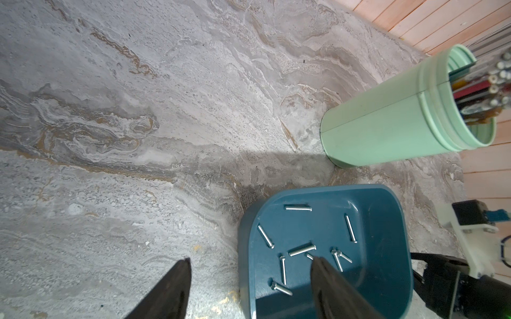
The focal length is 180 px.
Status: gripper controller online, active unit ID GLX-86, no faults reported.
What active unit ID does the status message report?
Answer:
GLX-86
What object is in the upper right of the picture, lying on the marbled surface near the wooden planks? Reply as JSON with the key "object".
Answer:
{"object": "pale green cup"}
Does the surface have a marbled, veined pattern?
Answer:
Yes, it does.
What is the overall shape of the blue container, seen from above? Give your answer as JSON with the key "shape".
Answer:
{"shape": "rounded rectangle"}
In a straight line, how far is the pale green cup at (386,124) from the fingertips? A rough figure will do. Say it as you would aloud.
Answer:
Two hundred eleven millimetres.
